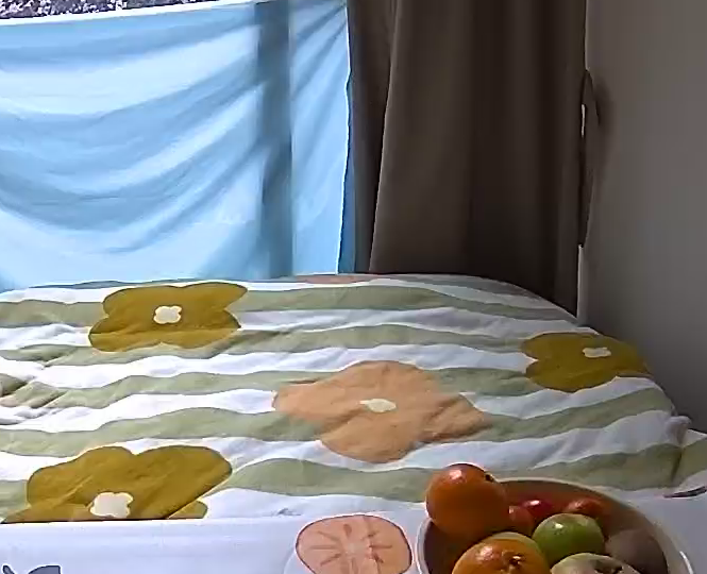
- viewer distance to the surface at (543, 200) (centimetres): 178.7
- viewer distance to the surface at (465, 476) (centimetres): 51.3
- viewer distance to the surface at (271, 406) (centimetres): 112.1
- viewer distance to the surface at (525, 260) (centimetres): 182.7
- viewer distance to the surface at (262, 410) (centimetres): 111.0
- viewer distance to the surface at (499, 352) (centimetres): 134.3
